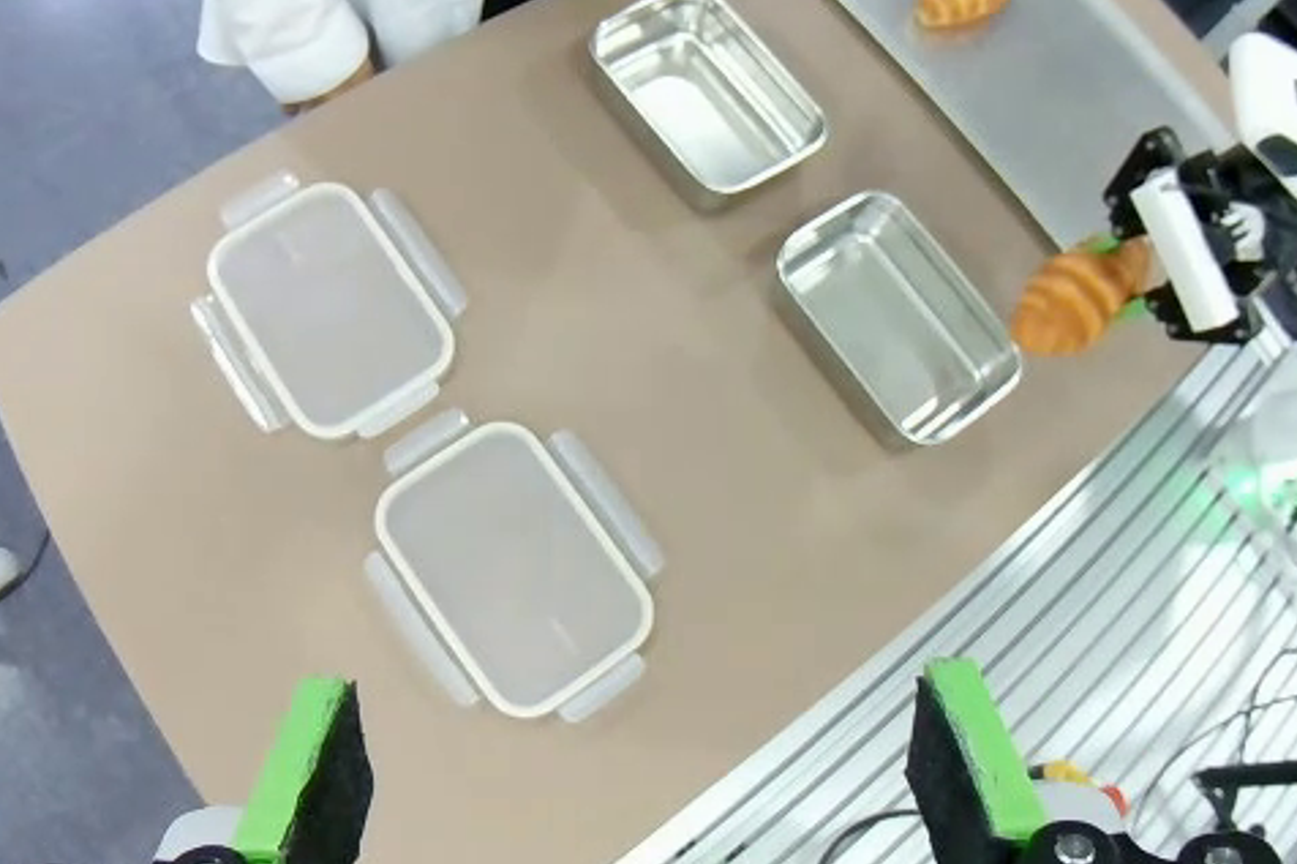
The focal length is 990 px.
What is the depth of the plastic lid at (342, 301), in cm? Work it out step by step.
Physical size: about 13.5 cm
Edge pixels: (254, 361), (405, 259)
Size in the image = sqrt((405 - 254)^2 + (361 - 259)^2) = 182 px
Distance from the camera = focal length * physical size / size in the image = 990 * 13.5 / 182 = 73.4 cm
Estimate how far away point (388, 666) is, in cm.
63.3
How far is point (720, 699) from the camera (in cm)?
65.9
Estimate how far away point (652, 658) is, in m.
0.66
